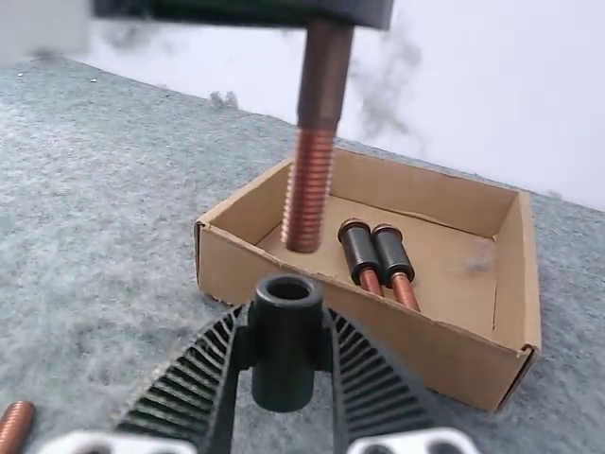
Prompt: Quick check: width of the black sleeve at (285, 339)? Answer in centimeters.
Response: approx. 2.1 centimeters

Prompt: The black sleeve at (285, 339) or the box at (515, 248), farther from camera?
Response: the box

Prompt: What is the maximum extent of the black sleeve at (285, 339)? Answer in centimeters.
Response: approx. 3.9 centimeters

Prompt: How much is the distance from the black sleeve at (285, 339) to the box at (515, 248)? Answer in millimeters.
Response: approx. 175 millimeters

